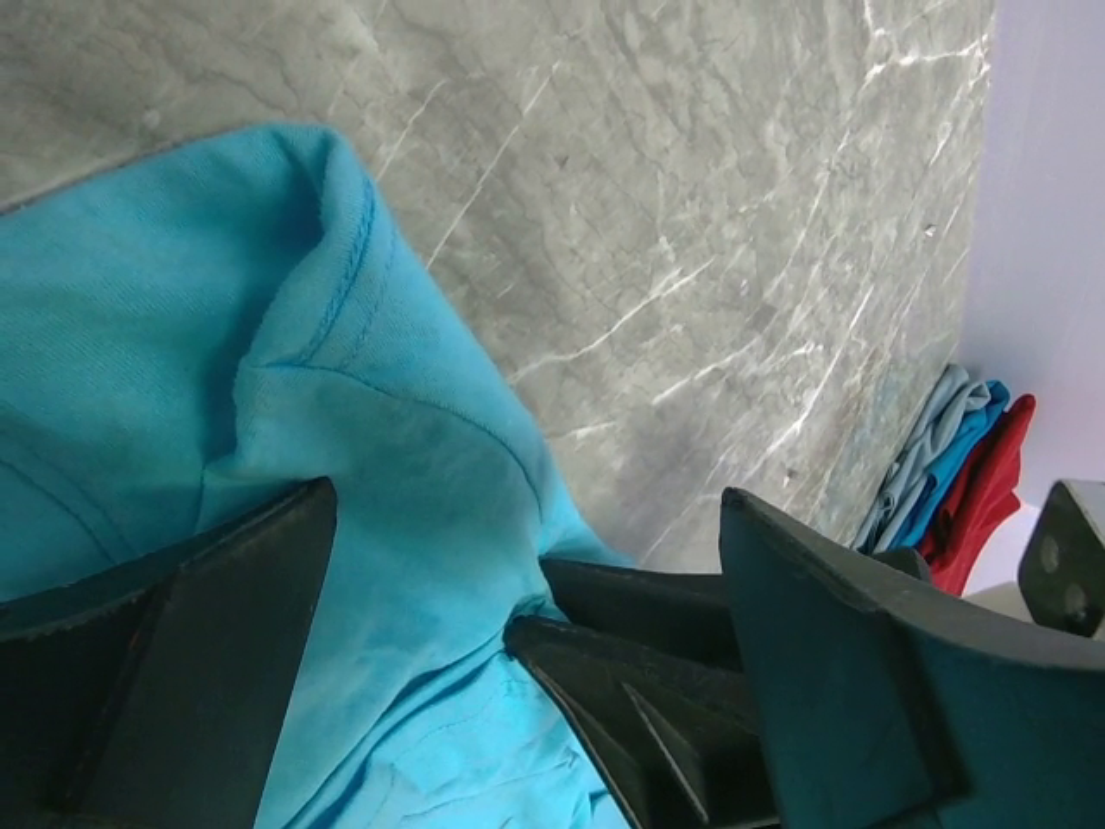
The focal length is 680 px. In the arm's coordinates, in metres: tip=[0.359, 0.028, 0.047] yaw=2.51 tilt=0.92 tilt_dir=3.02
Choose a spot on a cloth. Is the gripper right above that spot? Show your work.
Cloth: at (228, 329)
Going straight down, the gripper lands at: (450, 461)
Offset right in the image ~ -0.042 m
Offset up in the image ~ 0.044 m
Image right, in the arm's axes = (cos(yaw), sin(yaw)) = (cos(2.51), sin(2.51)) = (-0.807, 0.590)
Image up, in the arm's axes = (-sin(yaw), cos(yaw)) = (-0.590, -0.807)
Move = offset right * image right + offset up * image up = -0.042 * (-0.807, 0.590) + 0.044 * (-0.590, -0.807) = (0.008, -0.060) m
Target = tip + move = (0.359, 0.028) + (0.008, -0.060) = (0.367, -0.032) m
Length of the move = sqrt(0.008**2 + (-0.060)**2) = 0.061 m
Lined up (within 0.02 m)? 0.061 >= 0.02, so no
